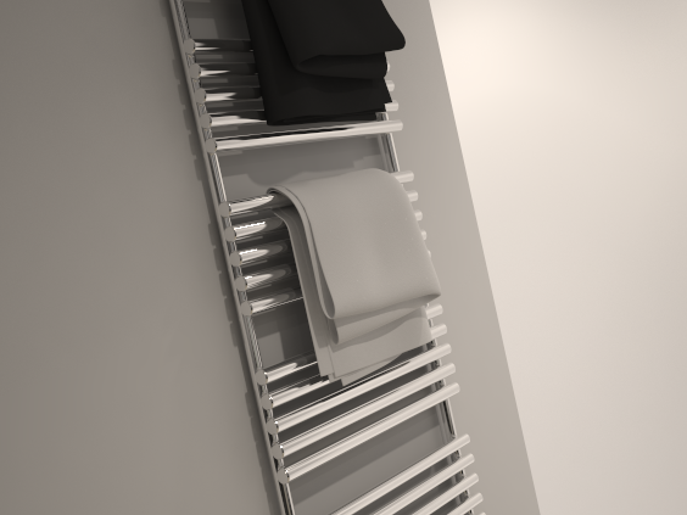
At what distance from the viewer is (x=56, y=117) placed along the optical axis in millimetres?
1320

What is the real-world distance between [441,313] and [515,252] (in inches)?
66.9

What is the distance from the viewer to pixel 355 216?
1.62 m

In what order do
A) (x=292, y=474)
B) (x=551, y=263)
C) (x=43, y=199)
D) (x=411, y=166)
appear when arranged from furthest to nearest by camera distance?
(x=551, y=263)
(x=411, y=166)
(x=292, y=474)
(x=43, y=199)

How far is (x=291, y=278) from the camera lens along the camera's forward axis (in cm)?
157

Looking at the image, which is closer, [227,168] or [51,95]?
[51,95]

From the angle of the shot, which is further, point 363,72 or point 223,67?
point 363,72

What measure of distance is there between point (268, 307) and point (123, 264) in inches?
9.0

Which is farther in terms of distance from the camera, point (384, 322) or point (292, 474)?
point (384, 322)

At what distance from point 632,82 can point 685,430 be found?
42.0 inches

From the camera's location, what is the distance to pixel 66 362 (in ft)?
4.20

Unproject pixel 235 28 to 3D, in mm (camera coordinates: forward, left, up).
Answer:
(1605, 161, 342)

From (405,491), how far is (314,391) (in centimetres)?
27

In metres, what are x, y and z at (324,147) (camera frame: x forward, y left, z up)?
(1.73, 0.03, 0.18)

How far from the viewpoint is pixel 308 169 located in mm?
1695

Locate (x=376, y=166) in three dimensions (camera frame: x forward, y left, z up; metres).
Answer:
(1.84, -0.06, 0.16)

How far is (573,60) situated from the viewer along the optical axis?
3.28m

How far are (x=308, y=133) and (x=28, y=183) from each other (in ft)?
1.60

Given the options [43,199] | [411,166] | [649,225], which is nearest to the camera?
[43,199]

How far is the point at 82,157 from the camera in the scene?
1.34m

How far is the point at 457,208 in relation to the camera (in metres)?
2.03

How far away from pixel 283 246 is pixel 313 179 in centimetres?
14

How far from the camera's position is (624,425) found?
3.38 metres
